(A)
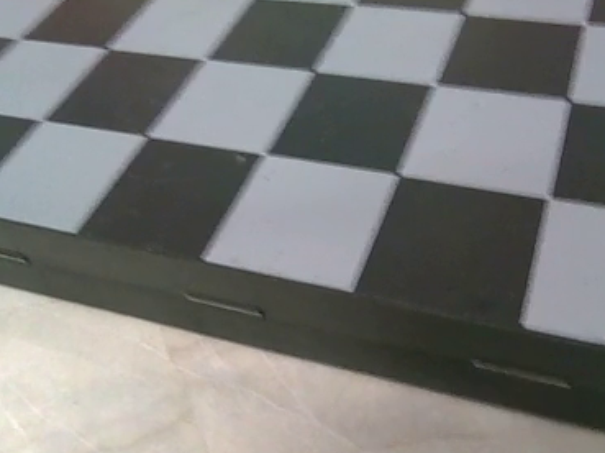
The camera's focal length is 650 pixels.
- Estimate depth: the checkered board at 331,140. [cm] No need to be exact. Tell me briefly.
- 19cm.
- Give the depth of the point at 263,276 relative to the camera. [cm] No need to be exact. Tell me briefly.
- 16cm or so.
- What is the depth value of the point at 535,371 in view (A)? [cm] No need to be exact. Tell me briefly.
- The camera is 15cm from the point at 535,371 in view (A).
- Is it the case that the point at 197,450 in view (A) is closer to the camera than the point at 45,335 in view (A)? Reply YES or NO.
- YES
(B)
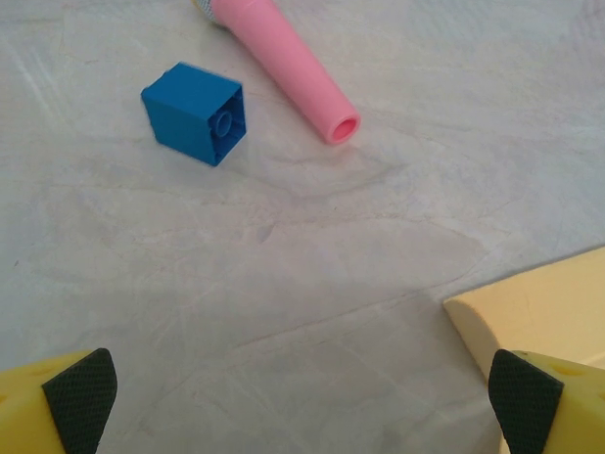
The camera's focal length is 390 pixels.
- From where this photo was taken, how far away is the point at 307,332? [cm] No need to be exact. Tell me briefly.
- Somewhere near 15cm.
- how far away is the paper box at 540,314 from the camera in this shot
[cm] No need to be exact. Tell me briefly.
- 15cm from the camera.
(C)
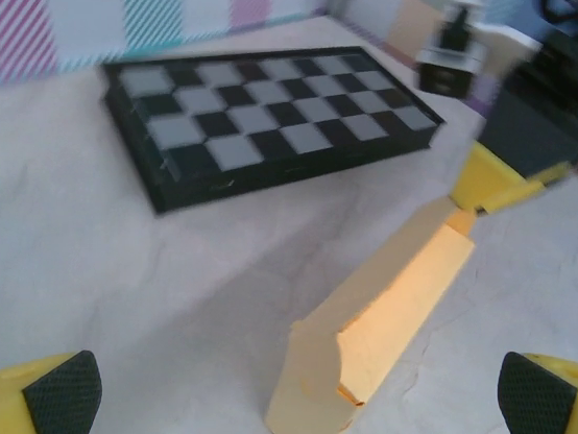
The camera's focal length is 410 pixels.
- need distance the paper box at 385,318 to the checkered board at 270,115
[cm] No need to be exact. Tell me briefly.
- approx 28cm
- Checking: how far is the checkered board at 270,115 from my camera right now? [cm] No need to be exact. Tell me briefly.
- I'd say 42cm.
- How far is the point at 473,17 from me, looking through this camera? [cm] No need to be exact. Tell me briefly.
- 26cm from the camera.
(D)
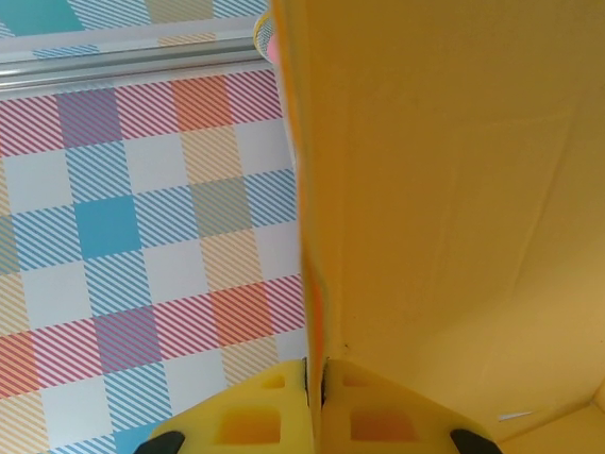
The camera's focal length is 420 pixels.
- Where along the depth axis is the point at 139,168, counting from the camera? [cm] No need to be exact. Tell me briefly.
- It's about 66cm away.
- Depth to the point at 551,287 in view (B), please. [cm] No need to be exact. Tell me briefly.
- That's 16cm.
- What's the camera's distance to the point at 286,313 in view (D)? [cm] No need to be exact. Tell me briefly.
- The camera is 68cm from the point at 286,313 in view (D).
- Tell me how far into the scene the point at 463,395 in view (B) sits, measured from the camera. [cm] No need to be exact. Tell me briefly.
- Estimated at 14cm.
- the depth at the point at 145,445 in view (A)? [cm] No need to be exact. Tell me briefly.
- The depth is 18cm.
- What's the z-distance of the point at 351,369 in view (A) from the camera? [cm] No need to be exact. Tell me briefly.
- About 18cm.
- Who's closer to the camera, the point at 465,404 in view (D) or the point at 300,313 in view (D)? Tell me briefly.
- Closer: the point at 465,404 in view (D)
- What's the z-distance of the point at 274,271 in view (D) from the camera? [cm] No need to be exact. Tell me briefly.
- The depth is 68cm.
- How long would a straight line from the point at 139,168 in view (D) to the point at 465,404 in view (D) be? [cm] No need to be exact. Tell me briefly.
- About 61cm apart.
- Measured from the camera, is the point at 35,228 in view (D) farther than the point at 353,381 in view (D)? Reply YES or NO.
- YES
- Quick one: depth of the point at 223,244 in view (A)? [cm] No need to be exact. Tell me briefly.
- I'd say 17cm.
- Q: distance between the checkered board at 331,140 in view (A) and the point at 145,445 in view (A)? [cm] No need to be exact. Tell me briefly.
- Approximately 10cm.
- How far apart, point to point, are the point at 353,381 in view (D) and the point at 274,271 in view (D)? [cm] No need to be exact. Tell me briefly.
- Roughly 60cm.
